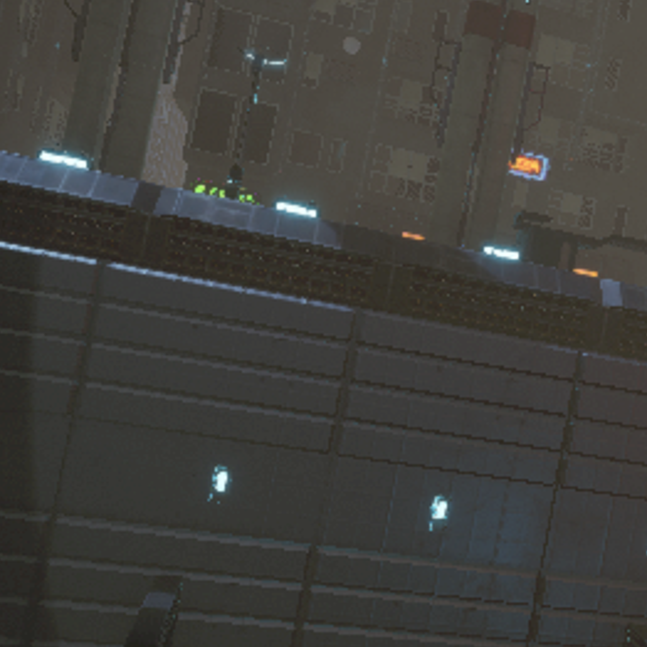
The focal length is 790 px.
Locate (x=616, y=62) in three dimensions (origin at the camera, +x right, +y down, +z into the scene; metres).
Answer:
(12.37, -11.00, 31.34)

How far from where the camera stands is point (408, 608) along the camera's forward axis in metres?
20.1

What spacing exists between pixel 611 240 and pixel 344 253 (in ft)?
30.5

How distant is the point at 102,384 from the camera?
65.6ft

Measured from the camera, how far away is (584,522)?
67.0 ft

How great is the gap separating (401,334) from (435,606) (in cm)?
701

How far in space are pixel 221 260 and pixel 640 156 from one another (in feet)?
65.6

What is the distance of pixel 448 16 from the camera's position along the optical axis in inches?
1223

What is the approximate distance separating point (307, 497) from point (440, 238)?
9.02 meters

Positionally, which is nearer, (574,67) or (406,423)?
(406,423)

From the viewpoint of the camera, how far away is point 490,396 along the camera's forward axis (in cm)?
2005

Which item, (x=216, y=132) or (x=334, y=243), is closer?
(x=334, y=243)

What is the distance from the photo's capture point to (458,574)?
20.1 meters

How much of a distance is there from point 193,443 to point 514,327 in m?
8.57

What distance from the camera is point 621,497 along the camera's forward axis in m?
20.4

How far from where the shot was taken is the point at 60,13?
3333 cm

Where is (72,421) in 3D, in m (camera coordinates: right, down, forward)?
(-5.61, 2.28, 20.21)

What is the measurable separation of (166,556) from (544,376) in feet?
33.6

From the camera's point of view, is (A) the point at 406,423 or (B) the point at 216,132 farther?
(B) the point at 216,132

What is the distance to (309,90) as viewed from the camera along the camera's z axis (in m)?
30.9

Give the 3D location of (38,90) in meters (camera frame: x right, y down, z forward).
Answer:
(-11.07, -9.51, 34.95)
